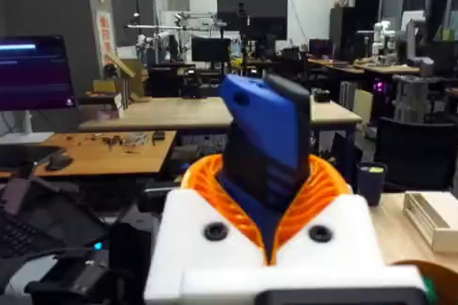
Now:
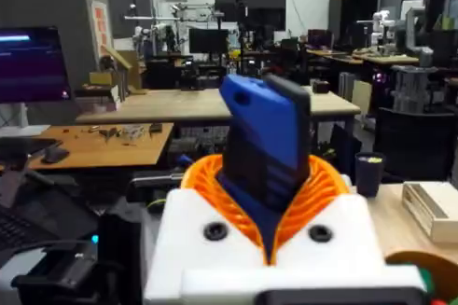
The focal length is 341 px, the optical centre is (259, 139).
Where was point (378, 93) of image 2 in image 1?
[379, 103]
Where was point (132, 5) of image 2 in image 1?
[136, 13]
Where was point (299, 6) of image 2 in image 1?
[301, 16]
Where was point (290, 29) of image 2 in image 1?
[292, 38]
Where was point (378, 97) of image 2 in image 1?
[379, 106]
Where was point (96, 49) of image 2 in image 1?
[100, 58]
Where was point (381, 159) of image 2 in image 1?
[383, 169]
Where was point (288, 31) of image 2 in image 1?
[290, 40]
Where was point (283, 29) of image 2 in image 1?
[284, 38]
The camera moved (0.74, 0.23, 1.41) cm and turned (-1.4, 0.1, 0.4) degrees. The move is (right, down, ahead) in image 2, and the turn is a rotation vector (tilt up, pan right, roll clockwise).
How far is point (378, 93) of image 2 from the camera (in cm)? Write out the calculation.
Same point in image 1: (379, 103)
Lens distortion: small
Without the rotation = (379, 103) rotated by (1.4, -0.1, -0.4) degrees = (378, 94)
Shift in y = 94 - 93 = 1 px, too small to triangulate
Estimated depth ≈ 419.0 cm
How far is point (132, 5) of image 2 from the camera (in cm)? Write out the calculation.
Same point in image 1: (136, 13)
Lens distortion: small
Without the rotation = (136, 13) rotated by (1.4, -0.1, -0.4) degrees = (133, 4)
Shift in x = 133 - 132 = 1 px, too small to triangulate
Estimated depth ≈ 526.9 cm
